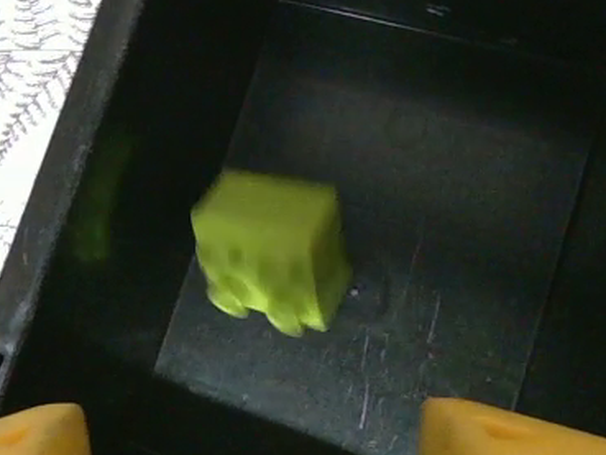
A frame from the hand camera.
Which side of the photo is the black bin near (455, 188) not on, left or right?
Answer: Left.
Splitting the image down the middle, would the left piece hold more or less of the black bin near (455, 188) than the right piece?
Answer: Less.
